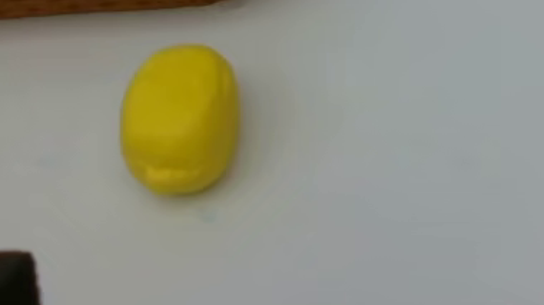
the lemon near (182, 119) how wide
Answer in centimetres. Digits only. 6.1
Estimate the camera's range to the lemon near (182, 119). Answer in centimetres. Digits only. 41.9
